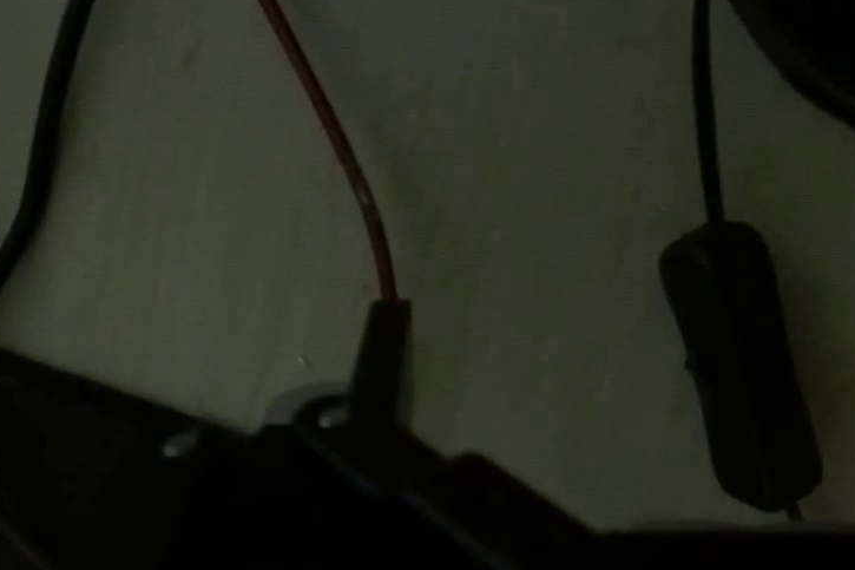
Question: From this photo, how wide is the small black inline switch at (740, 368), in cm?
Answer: 2.0 centimeters.

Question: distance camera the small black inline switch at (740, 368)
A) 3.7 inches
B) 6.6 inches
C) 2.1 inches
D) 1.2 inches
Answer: B

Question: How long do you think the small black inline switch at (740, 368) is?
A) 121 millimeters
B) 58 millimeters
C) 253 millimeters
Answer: B

